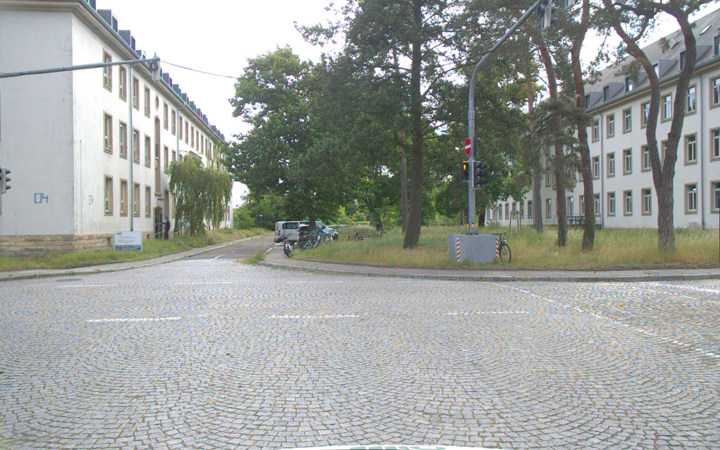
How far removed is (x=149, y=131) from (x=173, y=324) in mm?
38496

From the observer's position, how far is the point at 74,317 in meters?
10.3

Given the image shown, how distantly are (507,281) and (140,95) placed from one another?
112 feet

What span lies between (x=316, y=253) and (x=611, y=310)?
673 inches

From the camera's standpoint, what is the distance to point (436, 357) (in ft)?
23.0

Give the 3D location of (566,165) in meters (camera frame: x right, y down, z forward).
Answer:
(7.24, -1.93, 21.89)

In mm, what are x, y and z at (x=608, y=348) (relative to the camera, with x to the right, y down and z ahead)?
(2999, 1503, 7499)

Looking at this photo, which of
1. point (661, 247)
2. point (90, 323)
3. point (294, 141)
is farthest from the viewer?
point (294, 141)

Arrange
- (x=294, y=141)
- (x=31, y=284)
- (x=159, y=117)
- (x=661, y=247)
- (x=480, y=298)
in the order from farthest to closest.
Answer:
(x=159, y=117) → (x=294, y=141) → (x=661, y=247) → (x=31, y=284) → (x=480, y=298)

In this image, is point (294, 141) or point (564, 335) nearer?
point (564, 335)

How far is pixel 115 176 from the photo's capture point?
3651 centimetres

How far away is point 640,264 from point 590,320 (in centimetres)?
1073

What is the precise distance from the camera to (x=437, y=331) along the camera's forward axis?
8.72 metres

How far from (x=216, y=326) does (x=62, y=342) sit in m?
2.12

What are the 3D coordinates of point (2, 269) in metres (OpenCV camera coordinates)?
(-12.65, 1.61, 21.08)

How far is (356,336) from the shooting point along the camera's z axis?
8.45 meters

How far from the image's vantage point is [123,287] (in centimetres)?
1530

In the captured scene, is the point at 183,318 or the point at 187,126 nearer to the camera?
the point at 183,318

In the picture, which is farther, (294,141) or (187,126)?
(187,126)

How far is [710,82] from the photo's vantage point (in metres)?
42.9

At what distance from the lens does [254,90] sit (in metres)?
38.9

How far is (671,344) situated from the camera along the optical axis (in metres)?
7.74

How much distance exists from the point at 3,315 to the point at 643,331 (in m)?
10.5
